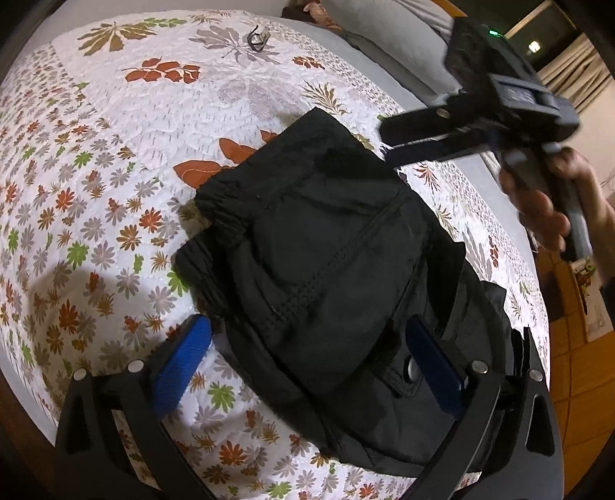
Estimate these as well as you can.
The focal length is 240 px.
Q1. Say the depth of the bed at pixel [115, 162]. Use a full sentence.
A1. The bed at pixel [115, 162] lies at roughly 10.0 centimeters from the camera.

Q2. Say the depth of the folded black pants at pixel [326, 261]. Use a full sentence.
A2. The folded black pants at pixel [326, 261] lies at roughly 10.7 centimeters from the camera.

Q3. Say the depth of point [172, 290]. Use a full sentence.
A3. Point [172, 290] lies at roughly 9.8 centimeters from the camera.

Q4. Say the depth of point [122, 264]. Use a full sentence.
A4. Point [122, 264] lies at roughly 8.8 centimeters from the camera.

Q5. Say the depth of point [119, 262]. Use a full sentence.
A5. Point [119, 262] lies at roughly 8.7 centimeters from the camera.

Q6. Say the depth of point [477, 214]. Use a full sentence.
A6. Point [477, 214] lies at roughly 49.3 centimeters from the camera.

